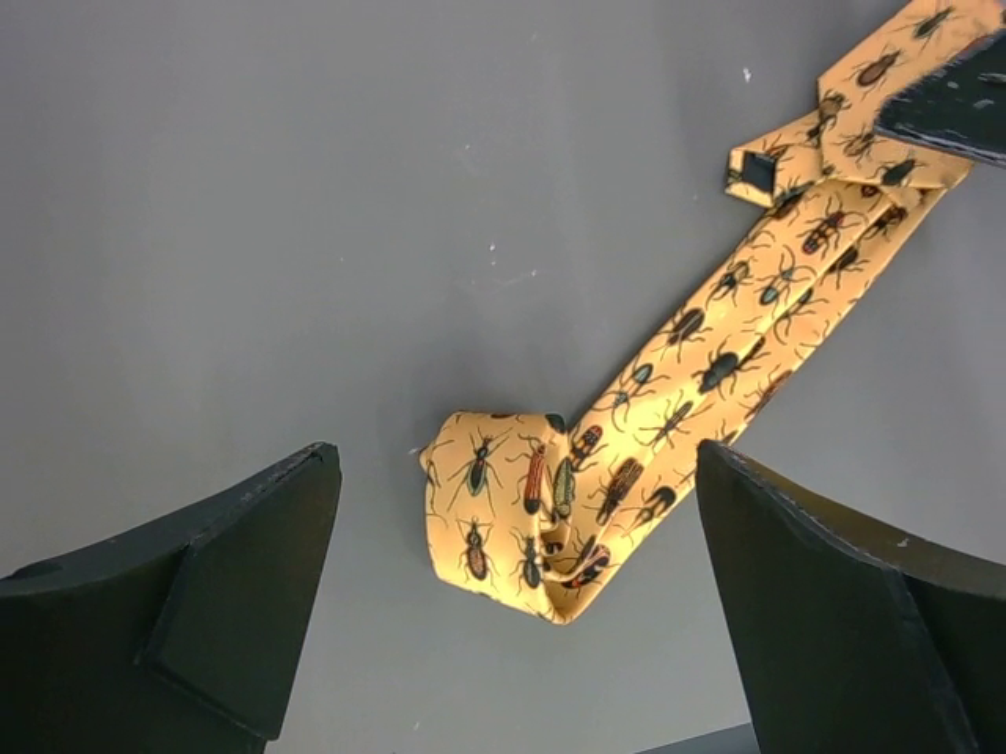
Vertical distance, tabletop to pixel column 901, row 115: 8 cm
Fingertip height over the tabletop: 11 cm
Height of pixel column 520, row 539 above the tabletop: 5 cm
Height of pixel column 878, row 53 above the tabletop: 2 cm
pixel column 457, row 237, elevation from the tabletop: 0 cm
